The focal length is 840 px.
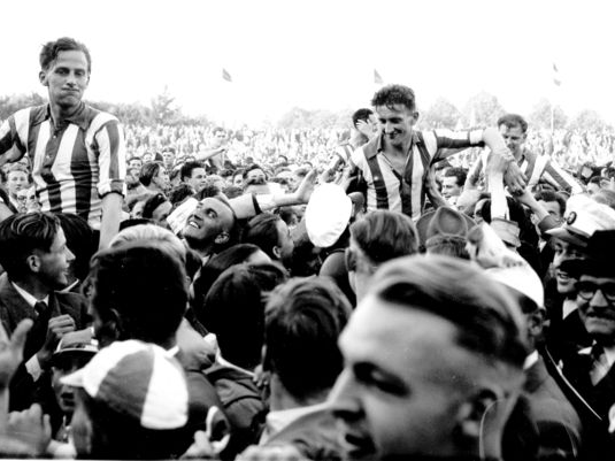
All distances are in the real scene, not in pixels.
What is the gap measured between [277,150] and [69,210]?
10847mm

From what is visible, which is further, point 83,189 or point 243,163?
point 243,163

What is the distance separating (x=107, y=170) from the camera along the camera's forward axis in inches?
149

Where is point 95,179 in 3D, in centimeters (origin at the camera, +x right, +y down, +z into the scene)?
(-98, -23, 392)

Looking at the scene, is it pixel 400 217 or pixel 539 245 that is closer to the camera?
pixel 400 217

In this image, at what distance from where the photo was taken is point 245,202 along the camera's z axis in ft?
15.2

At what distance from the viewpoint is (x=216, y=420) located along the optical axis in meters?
1.71

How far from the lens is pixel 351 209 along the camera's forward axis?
4094mm

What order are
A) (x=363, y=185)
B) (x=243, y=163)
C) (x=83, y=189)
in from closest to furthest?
(x=83, y=189), (x=363, y=185), (x=243, y=163)

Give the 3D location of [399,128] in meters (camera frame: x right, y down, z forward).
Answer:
(0.48, -0.54, 4.39)

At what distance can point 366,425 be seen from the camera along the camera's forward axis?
1.12m

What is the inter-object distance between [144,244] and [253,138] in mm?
11909

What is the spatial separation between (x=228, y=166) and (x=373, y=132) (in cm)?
583

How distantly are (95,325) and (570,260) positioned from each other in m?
1.26

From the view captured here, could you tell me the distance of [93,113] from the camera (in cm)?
374

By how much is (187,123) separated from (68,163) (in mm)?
2359

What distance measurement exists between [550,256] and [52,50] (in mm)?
2641

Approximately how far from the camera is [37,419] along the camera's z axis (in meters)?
1.93

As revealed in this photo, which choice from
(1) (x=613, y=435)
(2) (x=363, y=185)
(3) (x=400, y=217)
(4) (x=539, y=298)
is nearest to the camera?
(1) (x=613, y=435)

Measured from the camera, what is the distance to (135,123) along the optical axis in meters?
5.32

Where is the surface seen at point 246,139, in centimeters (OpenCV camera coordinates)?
(-97, -145, 1343)

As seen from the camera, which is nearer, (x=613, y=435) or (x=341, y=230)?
(x=613, y=435)

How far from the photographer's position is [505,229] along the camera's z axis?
366 cm
